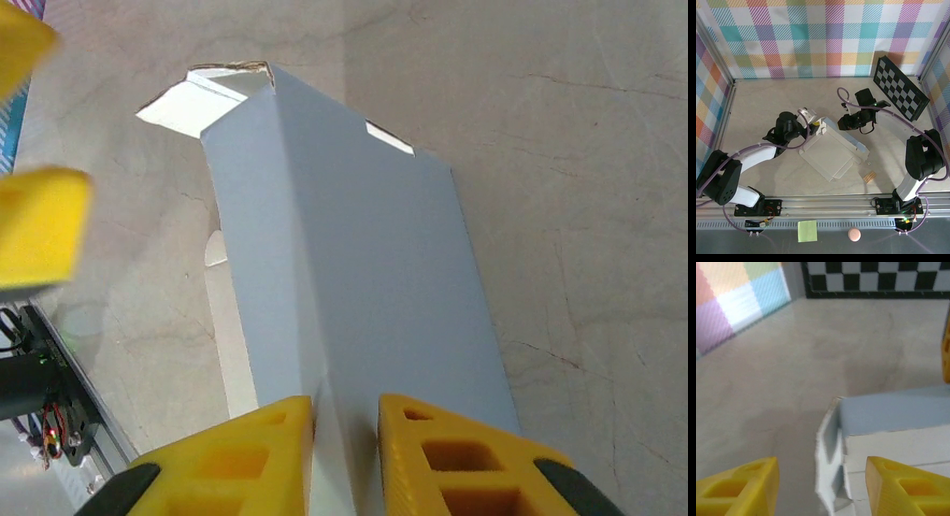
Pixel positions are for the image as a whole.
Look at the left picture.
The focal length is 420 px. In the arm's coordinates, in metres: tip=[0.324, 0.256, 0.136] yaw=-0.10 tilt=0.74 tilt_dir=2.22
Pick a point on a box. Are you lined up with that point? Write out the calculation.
Box: at (345, 246)
Spot straight below the gripper: (346, 418)
Gap right in the image ≈ -0.007 m
Gap up in the image ≈ 0.040 m
Image right, in the arm's axes = (cos(yaw), sin(yaw)) = (cos(-0.10), sin(-0.10)) = (0.995, -0.100)
Image up, in the arm's axes = (-sin(yaw), cos(yaw)) = (0.100, 0.995)
Move = gap right × image right + gap up × image up = -0.007 × (0.995, -0.100) + 0.040 × (0.100, 0.995) = (-0.003, 0.041) m
Goal = tip + move = (0.324, 0.256) + (-0.003, 0.041) = (0.321, 0.297) m
Length of the move = √((-0.003)² + 0.041²) = 0.041 m
Lined up (within 0.02 m)? 0.041 ≥ 0.02, so no
